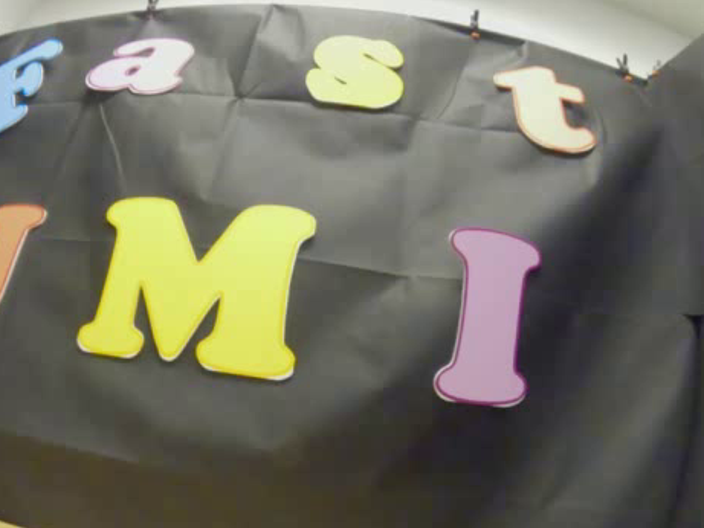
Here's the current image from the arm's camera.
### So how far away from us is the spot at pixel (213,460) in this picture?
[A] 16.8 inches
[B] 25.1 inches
[B] 25.1 inches

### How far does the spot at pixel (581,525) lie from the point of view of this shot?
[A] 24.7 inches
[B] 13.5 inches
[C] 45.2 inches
[A] 24.7 inches

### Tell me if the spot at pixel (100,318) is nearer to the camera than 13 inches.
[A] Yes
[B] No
[B] No

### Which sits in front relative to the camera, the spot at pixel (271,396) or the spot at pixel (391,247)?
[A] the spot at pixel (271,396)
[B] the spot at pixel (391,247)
[A] the spot at pixel (271,396)

